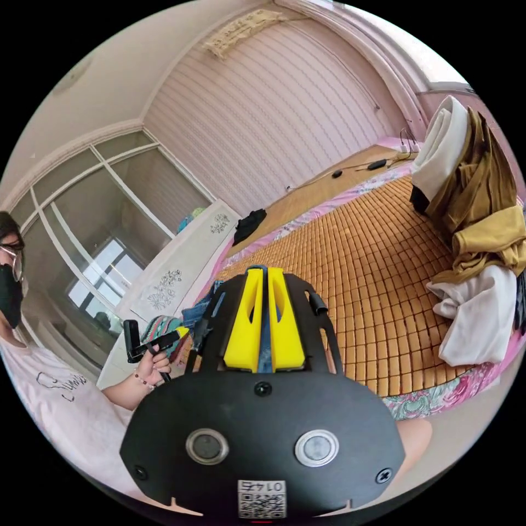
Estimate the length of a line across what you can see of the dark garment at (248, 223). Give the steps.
Actual span ≈ 50.9 cm
Edge pixels: (234, 237), (264, 209)
Apparent span = √((264 − 234)² + (237 − 209)²) = 41 px
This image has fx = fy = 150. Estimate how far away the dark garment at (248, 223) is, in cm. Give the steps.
Distance from the camera = focal length × actual span ÷ apparent span = 150 × 50.9 ÷ 41 = 186.2 cm
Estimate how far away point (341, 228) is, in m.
0.654
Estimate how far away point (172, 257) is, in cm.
136.9
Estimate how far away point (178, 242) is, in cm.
144.5
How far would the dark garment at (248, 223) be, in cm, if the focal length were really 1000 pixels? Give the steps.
Distance from the camera = focal length × actual span ÷ apparent span = 1000 × 50.9 ÷ 41 = 1241.5 cm
